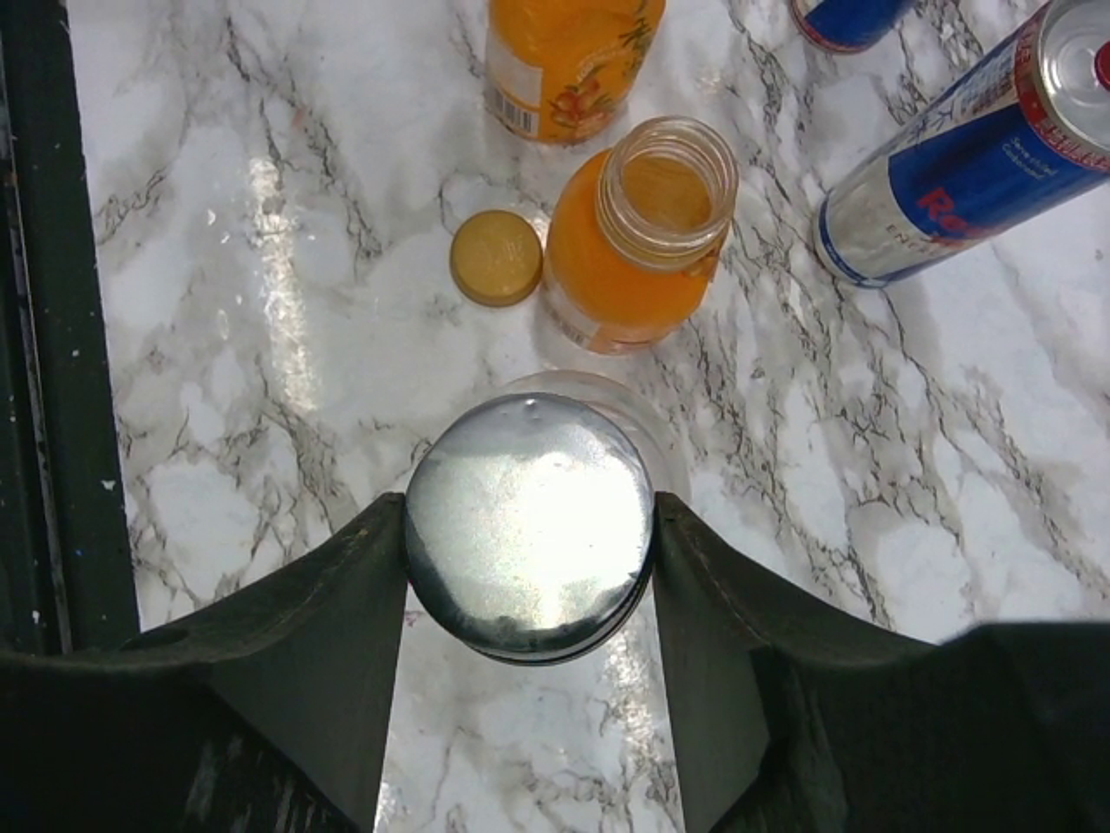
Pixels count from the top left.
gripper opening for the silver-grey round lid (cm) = 4.8
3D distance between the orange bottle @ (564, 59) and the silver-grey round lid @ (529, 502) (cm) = 18.4
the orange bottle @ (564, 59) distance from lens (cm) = 24.4
